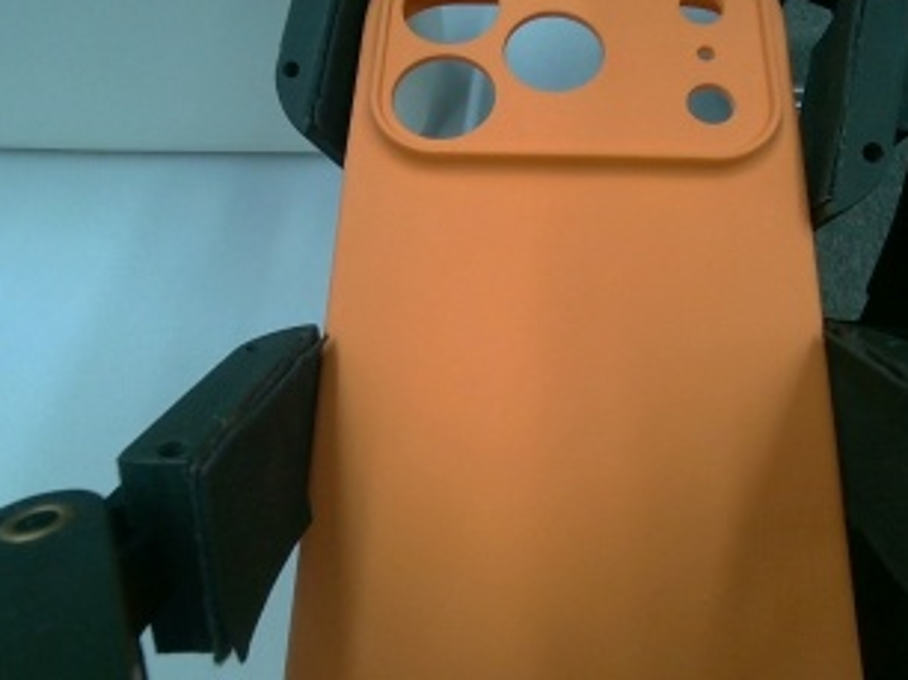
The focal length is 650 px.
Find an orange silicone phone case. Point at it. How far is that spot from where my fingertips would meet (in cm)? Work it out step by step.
Where the fingertips would meet: at (556, 366), depth ≈ 11.4 cm
Orange silicone phone case: at (577, 494), depth ≈ 8.1 cm
Ahead = object depth − fingertip depth = 8.1 − 11.4 = -3.3 cm
Right of the fingertips ≈ 0.0 cm
Down from the fingertips ≈ 1.4 cm
Straight-line distance = √(ahead² + right² + down²) = √((-3.3)² + 0.0² + 1.4²) = 3.6 cm
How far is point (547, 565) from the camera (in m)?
0.079
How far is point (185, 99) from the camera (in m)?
0.242
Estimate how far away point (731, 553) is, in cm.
7.9
